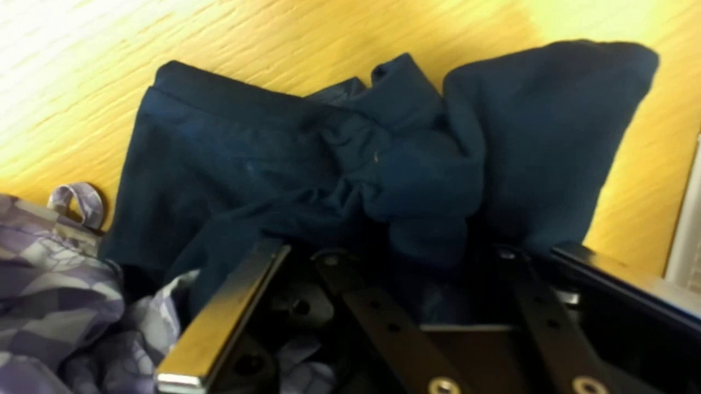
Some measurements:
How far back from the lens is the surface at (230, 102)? It's 152 millimetres away.
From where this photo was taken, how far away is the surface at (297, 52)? The depth is 157 millimetres.
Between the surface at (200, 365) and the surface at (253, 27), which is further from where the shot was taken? The surface at (253, 27) is more distant.
